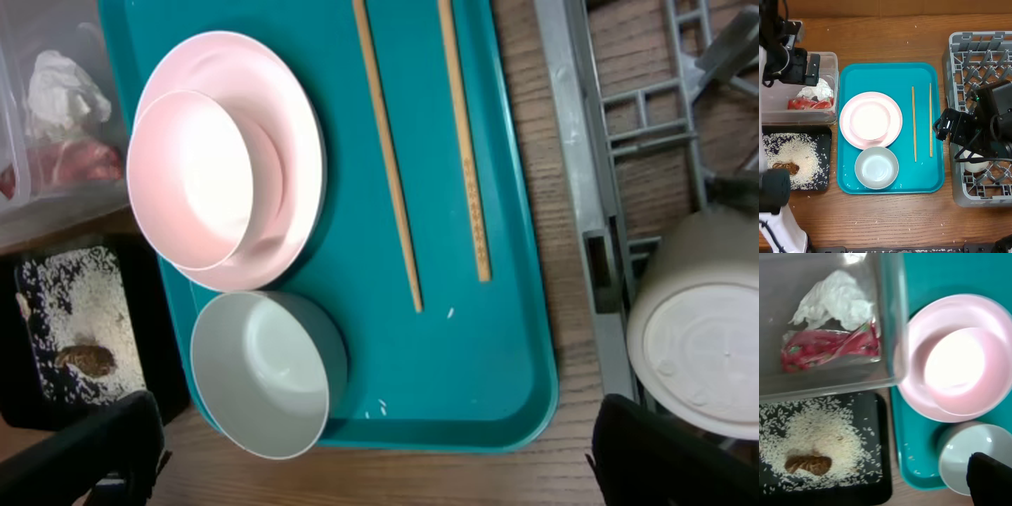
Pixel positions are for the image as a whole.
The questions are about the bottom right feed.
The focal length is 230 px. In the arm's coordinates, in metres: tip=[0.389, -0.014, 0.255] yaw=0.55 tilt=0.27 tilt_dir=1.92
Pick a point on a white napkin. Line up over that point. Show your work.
White napkin: at (834, 301)
Where the gripper would land: (849, 371)
Gap right in the picture ≈ -0.019 m
Gap up in the picture ≈ 0.094 m
Picture right, in the arm's axes = (cos(yaw), sin(yaw)) = (cos(0.55), sin(0.55)) = (0.853, 0.523)
Picture up, in the arm's axes = (-sin(yaw), cos(yaw)) = (-0.523, 0.853)
Move = gap right * picture right + gap up * picture up = -0.019 * (0.853, 0.523) + 0.094 * (-0.523, 0.853) = (-0.065, 0.070) m
Target = tip + move = (0.389, -0.014) + (-0.065, 0.070) = (0.324, 0.056) m
Length of the move = sqrt((-0.065)^2 + 0.070^2) = 0.096 m
Lined up before moving (within 0.02 m)? 0.096 >= 0.02, so no
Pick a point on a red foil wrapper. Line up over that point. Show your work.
Red foil wrapper: at (830, 348)
Where the gripper would land: (849, 371)
Gap right in the picture ≈ -0.025 m
Gap up in the picture ≈ 0.035 m
Picture right, in the arm's axes = (cos(yaw), sin(yaw)) = (cos(0.55), sin(0.55)) = (0.853, 0.523)
Picture up, in the arm's axes = (-sin(yaw), cos(yaw)) = (-0.523, 0.853)
Move = gap right * picture right + gap up * picture up = -0.025 * (0.853, 0.523) + 0.035 * (-0.523, 0.853) = (-0.040, 0.017) m
Target = tip + move = (0.389, -0.014) + (-0.040, 0.017) = (0.349, 0.003) m
Length of the move = sqrt((-0.040)^2 + 0.017^2) = 0.043 m
Lined up before moving (within 0.02 m)? 0.043 >= 0.02, so no
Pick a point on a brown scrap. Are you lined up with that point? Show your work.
Brown scrap: at (806, 462)
Where the gripper would land: (849, 371)
Gap right in the picture ≈ -0.069 m
Gap up in the picture ≈ -0.144 m
Picture right, in the arm's axes = (cos(yaw), sin(yaw)) = (cos(0.55), sin(0.55)) = (0.853, 0.523)
Picture up, in the arm's axes = (-sin(yaw), cos(yaw)) = (-0.523, 0.853)
Move = gap right * picture right + gap up * picture up = -0.069 * (0.853, 0.523) + (-0.144) * (-0.523, 0.853) = (0.016, -0.159) m
Target = tip + move = (0.389, -0.014) + (0.016, -0.159) = (0.405, -0.173) m
Length of the move = sqrt(0.016^2 + (-0.159)^2) = 0.160 m
Lined up (within 0.02 m)? 0.160 >= 0.02, so no
